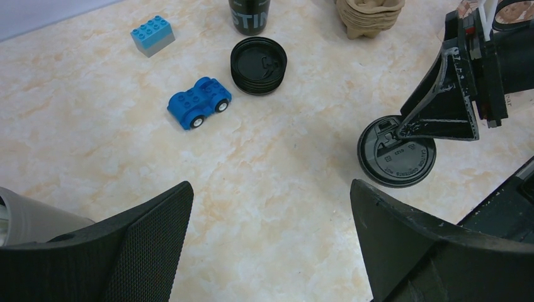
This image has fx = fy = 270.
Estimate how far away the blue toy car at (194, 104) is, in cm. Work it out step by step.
Actual span ~ 9.5 cm
Opposite edges: (175, 117), (224, 86)
Span in the image = sqrt((224 - 175)**2 + (117 - 86)**2) = 58 px
Depth = focal length * actual span / span in the image = 270 * 9.5 / 58 = 44.2 cm
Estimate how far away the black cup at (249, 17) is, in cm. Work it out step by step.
Actual span ~ 6.3 cm
Opposite edges: (232, 17), (266, 17)
Span in the image = 266 - 232 = 34 px
Depth = focal length * actual span / span in the image = 270 * 6.3 / 34 = 50.0 cm
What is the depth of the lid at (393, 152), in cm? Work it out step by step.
Actual span ~ 8.8 cm
Opposite edges: (364, 131), (426, 176)
Span in the image = sqrt((426 - 364)**2 + (176 - 131)**2) = 77 px
Depth = focal length * actual span / span in the image = 270 * 8.8 / 77 = 30.9 cm
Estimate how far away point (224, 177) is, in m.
0.405
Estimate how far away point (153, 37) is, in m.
0.482
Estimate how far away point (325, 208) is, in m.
0.392
